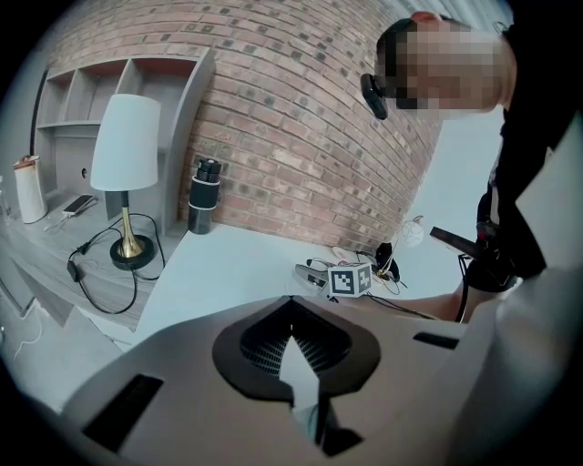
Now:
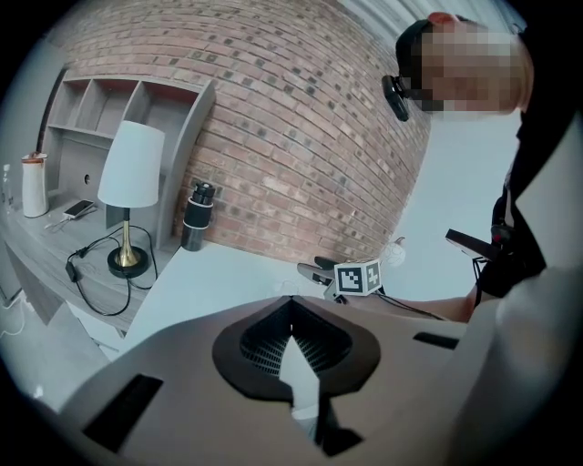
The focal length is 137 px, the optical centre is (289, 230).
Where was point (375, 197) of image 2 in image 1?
[392, 172]
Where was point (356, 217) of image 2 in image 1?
[372, 193]
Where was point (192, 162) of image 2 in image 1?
[194, 138]
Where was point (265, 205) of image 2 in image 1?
[276, 180]
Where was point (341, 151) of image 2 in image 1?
[356, 121]
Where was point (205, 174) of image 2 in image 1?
[209, 150]
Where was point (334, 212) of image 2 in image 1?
[350, 188]
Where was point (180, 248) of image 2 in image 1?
[188, 232]
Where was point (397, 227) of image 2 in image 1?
[412, 205]
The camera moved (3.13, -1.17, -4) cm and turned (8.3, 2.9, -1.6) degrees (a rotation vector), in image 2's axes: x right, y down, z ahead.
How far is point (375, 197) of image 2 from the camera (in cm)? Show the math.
Same point in image 1: (392, 172)
Lens distortion: too large to triangulate
Estimated depth ~ 78.2 cm
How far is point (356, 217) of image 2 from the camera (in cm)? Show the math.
Same point in image 1: (372, 193)
Lens distortion: too large to triangulate
Estimated depth ~ 78.9 cm
